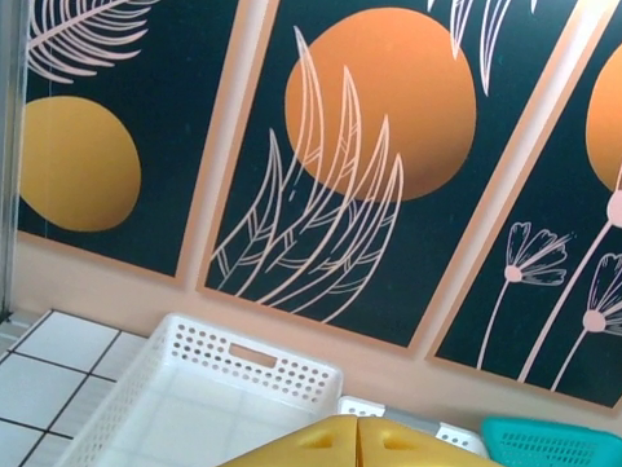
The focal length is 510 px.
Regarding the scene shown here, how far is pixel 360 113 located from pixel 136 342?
17.85 inches

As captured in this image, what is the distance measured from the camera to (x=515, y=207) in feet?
2.109

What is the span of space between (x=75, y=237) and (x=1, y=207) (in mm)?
92

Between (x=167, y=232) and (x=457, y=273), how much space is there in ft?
1.294

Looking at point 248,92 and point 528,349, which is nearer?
point 248,92

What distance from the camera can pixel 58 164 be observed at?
67.0cm

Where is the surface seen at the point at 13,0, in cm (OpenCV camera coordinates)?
(-31.8, -24.9, 57.9)

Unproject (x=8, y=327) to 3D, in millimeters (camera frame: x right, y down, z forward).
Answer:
(-417, 131, 727)

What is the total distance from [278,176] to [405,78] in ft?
0.636

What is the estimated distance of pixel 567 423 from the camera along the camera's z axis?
0.703 metres

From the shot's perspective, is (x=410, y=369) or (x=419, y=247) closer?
(x=419, y=247)

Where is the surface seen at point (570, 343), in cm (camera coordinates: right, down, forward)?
(38.2, 16.1, 71.8)

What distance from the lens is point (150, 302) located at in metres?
0.743

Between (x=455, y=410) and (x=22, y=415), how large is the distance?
592mm

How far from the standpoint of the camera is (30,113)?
0.646 metres

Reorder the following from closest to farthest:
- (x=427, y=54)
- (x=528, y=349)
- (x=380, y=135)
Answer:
(x=427, y=54) < (x=380, y=135) < (x=528, y=349)

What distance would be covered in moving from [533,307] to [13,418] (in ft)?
2.185

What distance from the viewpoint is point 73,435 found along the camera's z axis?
1.930 ft

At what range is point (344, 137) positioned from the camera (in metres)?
0.625

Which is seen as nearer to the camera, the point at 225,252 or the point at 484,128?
the point at 484,128

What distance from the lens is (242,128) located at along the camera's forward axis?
2.073 feet

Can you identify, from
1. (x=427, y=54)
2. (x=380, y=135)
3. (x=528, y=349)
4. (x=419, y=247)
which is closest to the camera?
(x=427, y=54)

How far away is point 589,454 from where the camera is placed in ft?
2.329
